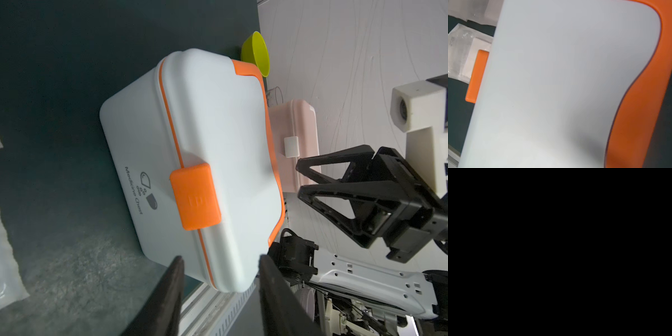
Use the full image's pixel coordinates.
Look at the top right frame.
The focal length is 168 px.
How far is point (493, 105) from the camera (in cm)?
15.1
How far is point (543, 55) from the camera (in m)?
0.143
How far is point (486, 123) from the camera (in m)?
0.151
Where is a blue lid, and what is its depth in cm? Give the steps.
Position in the image: (556, 70)
Endpoints: (482, 79), (653, 129)
Size in the image = √((653 − 482)² + (129 − 79)²) = 178 px
Physical size ≈ 14.9 cm
Distance from the camera = focal length × physical size ÷ size in the image = 168 × 14.9 ÷ 178 = 14.1 cm
